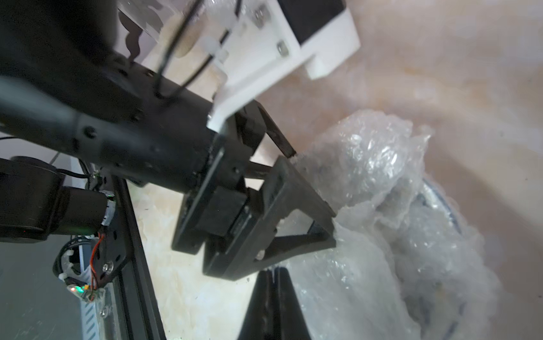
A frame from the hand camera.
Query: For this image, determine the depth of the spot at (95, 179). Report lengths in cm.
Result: Roughly 38.7 cm.
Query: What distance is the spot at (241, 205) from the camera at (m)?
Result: Roughly 0.108 m.
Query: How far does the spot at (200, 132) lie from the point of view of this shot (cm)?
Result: Roughly 12.0 cm.
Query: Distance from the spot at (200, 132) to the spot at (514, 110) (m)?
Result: Roughly 0.227 m.
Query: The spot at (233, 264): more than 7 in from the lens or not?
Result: No.
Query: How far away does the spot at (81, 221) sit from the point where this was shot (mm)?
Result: Roughly 312 mm.
